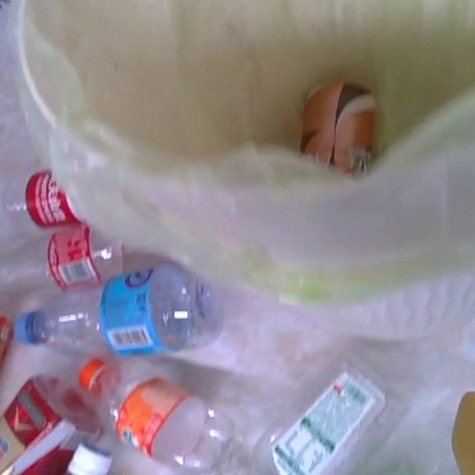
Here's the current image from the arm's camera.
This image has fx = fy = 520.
Q1. In terms of the image's left and right, which way does the white label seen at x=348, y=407 go to reach the bottle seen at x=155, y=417?
A1. left

Q2. Along the gripper's pointing axis, does a displacement of 7.7 centimeters bring the fingertips beyond the plane level with the white label?
A2. no

Q3. Would the fingertips end up short of the bottle if the gripper moved forward exactly 40 centimeters?
A3. no

